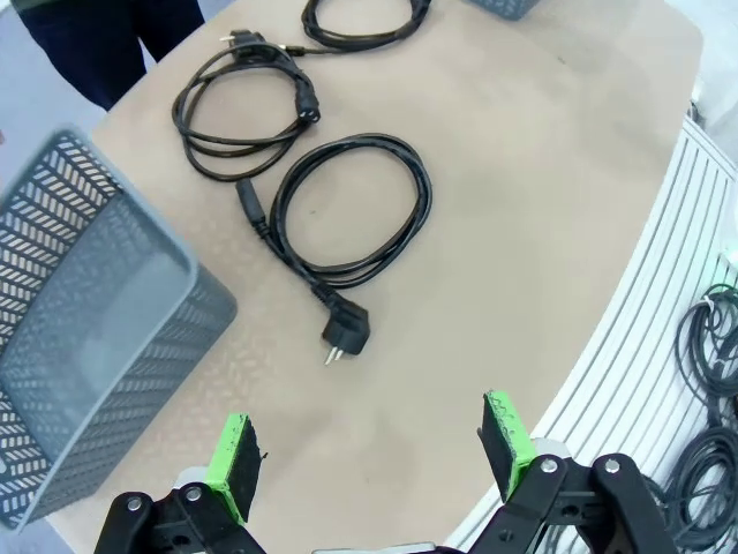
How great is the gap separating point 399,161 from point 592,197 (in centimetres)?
21.1

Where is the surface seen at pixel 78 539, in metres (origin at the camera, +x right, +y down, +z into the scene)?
(-0.316, 0.280, 0.313)

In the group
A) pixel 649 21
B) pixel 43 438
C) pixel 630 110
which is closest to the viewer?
pixel 43 438

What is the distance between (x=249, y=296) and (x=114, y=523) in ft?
1.000

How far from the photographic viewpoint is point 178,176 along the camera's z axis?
15.64 inches

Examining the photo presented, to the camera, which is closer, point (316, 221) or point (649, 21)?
point (316, 221)

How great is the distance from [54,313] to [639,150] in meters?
0.694

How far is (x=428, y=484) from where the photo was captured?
338mm

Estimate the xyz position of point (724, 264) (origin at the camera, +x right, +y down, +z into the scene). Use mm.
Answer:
(622, -31, 538)

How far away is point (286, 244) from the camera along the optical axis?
1.207 feet

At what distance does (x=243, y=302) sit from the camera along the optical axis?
1.213 ft

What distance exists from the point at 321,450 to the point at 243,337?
122mm

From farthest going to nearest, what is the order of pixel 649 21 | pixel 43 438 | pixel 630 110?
pixel 649 21 > pixel 630 110 > pixel 43 438

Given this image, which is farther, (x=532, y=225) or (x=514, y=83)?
(x=514, y=83)

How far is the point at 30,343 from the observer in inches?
13.84

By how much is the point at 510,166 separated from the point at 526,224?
2.52 inches

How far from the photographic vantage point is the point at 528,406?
35.3 centimetres

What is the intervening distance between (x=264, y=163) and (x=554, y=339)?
12.94 inches

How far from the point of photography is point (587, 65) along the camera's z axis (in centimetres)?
43.9

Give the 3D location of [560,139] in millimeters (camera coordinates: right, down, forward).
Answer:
(214, -159, 412)

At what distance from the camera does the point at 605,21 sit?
46.3 centimetres

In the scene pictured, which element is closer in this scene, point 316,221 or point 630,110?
point 316,221

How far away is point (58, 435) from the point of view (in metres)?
0.331
